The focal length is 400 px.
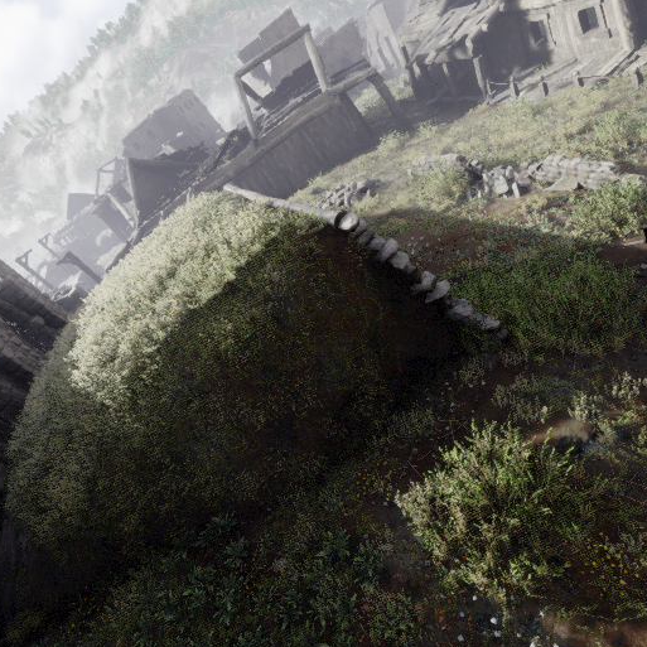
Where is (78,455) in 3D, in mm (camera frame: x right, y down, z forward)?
(-3536, 1893, 5799)

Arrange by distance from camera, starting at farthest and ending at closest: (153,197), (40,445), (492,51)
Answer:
1. (153,197)
2. (492,51)
3. (40,445)

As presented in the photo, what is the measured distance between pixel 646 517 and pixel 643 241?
10.5 feet

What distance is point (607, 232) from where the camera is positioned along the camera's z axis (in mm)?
7696

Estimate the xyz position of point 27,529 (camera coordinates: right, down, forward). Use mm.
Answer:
(-4325, 2976, 5892)

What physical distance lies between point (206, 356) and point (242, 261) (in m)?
1.47

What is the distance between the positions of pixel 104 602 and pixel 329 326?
4.71 metres

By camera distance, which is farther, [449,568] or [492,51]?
[492,51]

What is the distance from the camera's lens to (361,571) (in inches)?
182

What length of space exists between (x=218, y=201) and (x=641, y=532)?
9730 mm

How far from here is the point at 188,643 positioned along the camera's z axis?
4.63 metres

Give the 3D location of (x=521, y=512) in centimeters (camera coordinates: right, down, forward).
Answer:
(194, 185, 420)

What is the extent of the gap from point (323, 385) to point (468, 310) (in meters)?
2.51

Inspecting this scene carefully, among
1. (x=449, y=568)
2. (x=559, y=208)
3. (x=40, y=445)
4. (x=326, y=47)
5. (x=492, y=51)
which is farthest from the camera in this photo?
(x=326, y=47)

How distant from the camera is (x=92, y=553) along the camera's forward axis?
5675 millimetres

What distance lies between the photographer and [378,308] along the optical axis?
6.01 metres

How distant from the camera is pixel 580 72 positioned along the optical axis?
15.4 metres

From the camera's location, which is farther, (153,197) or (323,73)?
(153,197)

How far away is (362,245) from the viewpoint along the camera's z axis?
232 inches

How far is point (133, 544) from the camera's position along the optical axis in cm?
574

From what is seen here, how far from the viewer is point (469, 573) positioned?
3.97 m

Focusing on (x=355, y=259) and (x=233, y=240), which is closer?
(x=355, y=259)

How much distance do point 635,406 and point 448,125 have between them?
17782 mm
